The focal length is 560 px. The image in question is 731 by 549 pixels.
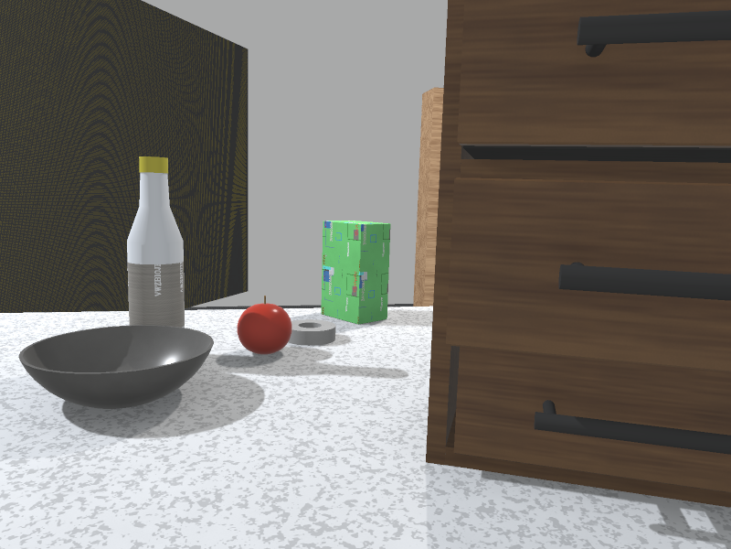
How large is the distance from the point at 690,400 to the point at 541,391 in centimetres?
9.1

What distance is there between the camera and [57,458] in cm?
40.9

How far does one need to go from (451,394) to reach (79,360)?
38.1 centimetres

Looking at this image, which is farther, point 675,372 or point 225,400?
point 225,400

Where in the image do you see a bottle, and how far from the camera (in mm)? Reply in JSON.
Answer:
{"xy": [155, 252], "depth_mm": 609}

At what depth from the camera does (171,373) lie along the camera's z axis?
48.8 cm

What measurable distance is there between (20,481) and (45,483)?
0.02 m

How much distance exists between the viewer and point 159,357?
59.9 centimetres

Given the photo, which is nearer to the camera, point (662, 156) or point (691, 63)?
point (691, 63)

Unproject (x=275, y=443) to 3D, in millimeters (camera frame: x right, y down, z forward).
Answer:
(-72, 134, 445)

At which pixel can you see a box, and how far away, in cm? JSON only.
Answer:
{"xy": [355, 270], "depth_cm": 85.1}

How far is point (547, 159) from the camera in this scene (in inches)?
14.43

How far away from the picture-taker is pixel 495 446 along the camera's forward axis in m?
0.39

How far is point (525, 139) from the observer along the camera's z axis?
27.7 cm

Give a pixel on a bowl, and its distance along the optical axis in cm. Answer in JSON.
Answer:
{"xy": [117, 357], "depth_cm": 59.3}

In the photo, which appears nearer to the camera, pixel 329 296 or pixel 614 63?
pixel 614 63

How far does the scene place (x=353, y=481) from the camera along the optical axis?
389 millimetres

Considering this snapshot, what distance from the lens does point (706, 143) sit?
0.845 feet

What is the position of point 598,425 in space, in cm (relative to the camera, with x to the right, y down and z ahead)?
(14.2, 9.2, 34.1)

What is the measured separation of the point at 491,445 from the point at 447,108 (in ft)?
0.78
